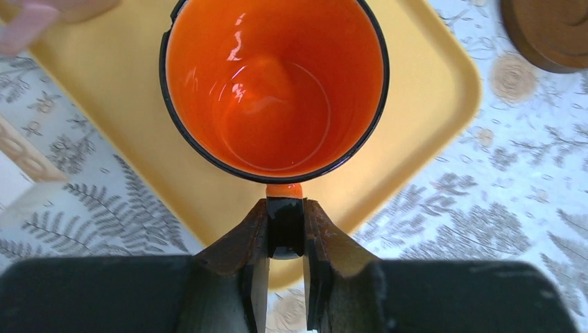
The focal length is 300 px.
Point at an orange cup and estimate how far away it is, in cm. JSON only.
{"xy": [274, 66], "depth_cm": 16.6}
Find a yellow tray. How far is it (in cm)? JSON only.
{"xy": [96, 55], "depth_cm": 18.8}
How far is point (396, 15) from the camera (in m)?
0.21
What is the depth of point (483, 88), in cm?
22.5
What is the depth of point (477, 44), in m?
0.23
